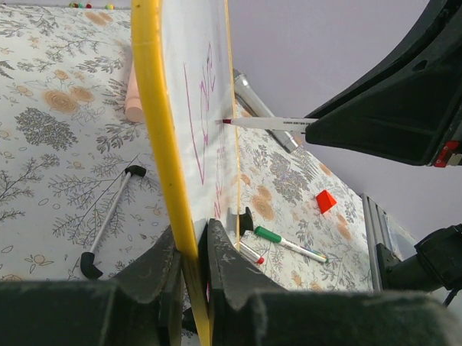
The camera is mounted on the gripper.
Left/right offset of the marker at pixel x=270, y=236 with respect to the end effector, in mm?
The lateral offset of the marker at pixel x=270, y=236 from the gripper fingertips is 100 mm right.

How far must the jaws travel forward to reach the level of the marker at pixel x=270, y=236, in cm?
Counting only the direction the gripper points, the marker at pixel x=270, y=236 is ahead of the jaw tips by 15.6 cm.

